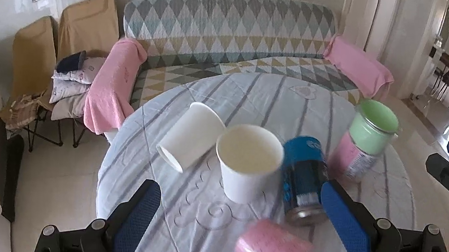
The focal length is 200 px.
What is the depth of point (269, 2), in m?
1.244
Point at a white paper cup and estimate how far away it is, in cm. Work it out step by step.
Location: (195, 133)
Edges: (175, 124), (207, 150)
Apparent size = √((207 - 175)² + (150 - 124)²) = 41 px
Real size ≈ 5.9 cm
Distance from the camera = focal length · real size / apparent size = 200 · 5.9 / 41 = 28.8 cm
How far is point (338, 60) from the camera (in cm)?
139.1
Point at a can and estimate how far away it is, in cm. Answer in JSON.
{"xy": [305, 173], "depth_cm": 23.1}
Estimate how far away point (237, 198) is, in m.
0.244
